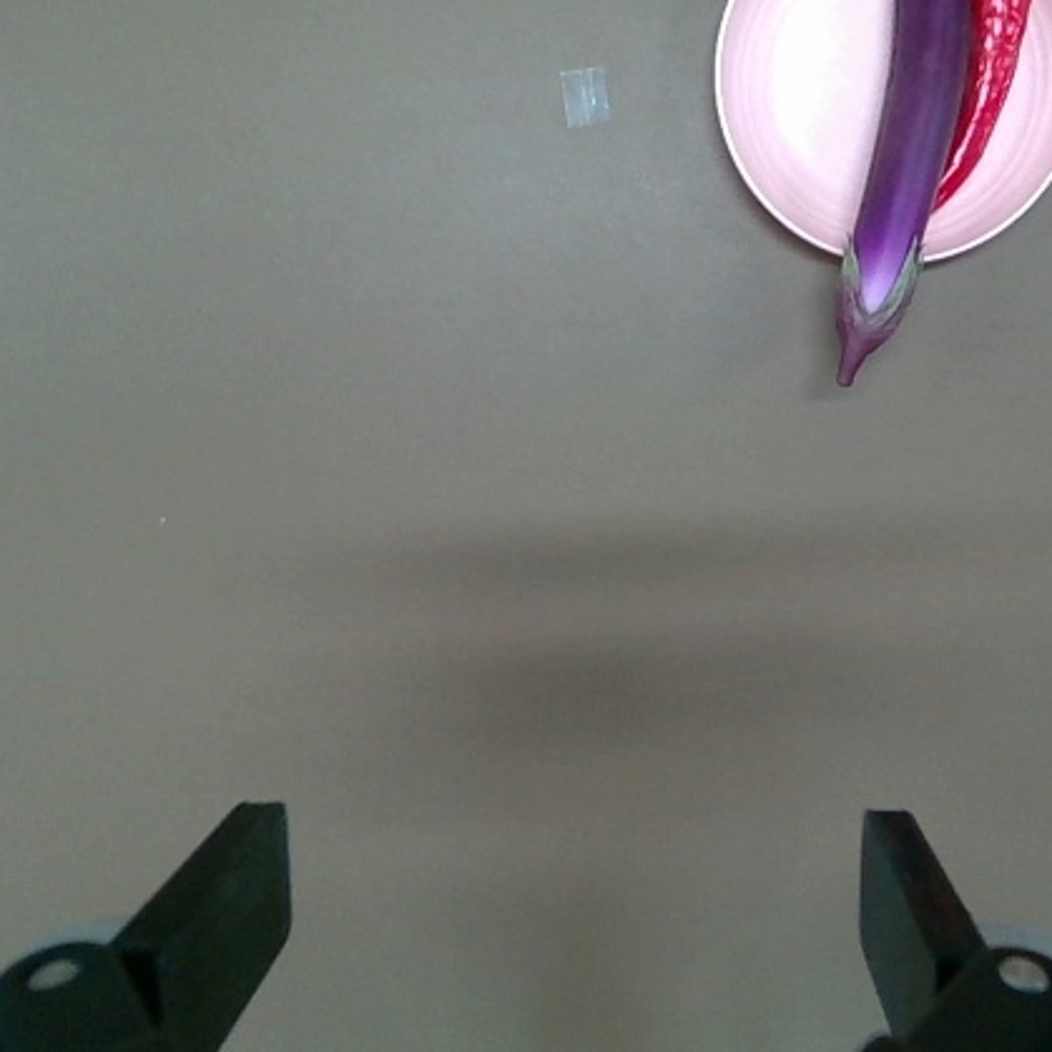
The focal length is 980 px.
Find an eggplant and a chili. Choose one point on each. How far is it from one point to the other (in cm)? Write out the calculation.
Eggplant: at (910, 89), depth ≈ 49.0 cm
Chili: at (990, 64), depth ≈ 50.2 cm
Offset across the image ≈ 4.8 cm
Depth offset = 50.2 - 49.0 = 1.2 cm
Distance = sqrt(offset across the image^2 + depth offset^2) = sqrt(4.8^2 + 1.2^2) = 4.9 cm
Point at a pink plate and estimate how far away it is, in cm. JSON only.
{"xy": [797, 74], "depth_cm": 52.9}
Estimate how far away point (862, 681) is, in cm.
58.5
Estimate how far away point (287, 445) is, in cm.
56.7
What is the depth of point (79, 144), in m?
0.543
